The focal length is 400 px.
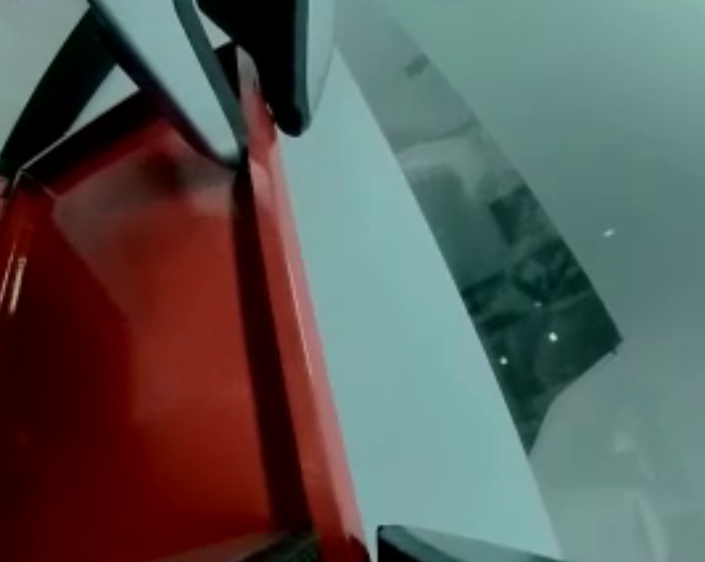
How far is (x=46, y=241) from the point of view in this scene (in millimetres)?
191

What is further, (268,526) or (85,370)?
(85,370)

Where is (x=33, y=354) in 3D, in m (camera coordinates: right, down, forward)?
(-0.149, 0.030, 0.153)

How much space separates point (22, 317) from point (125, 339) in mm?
80

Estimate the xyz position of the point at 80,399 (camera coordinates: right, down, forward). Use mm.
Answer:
(-112, 46, 139)

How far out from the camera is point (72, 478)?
12.7 centimetres

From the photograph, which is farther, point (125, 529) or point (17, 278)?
point (17, 278)

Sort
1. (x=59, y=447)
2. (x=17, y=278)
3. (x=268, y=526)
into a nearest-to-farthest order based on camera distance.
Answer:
1. (x=268, y=526)
2. (x=59, y=447)
3. (x=17, y=278)

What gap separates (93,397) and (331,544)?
4.43 inches

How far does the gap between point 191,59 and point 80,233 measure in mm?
117

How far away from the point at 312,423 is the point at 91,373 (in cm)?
10.3

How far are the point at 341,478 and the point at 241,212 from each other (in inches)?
4.25

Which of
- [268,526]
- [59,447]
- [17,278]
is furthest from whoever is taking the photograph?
[17,278]

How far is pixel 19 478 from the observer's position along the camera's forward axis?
13.1cm

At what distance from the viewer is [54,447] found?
133 millimetres

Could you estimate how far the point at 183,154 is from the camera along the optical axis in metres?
0.185

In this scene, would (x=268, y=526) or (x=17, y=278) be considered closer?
(x=268, y=526)

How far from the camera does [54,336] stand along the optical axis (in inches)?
6.07

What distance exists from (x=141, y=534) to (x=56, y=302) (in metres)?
0.115

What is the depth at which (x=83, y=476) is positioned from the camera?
12.6cm

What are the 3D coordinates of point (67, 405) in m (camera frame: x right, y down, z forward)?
(-0.120, 0.049, 0.139)

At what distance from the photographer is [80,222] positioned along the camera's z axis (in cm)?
18.7

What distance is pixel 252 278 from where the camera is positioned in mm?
143
